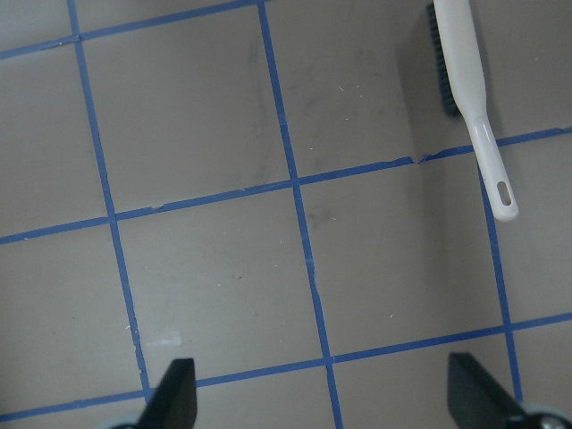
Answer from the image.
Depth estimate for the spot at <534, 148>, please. 0.525 m
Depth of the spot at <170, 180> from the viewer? 0.539 m
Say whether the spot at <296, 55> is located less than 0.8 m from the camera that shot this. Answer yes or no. yes
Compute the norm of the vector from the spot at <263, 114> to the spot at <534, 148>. 0.348 m
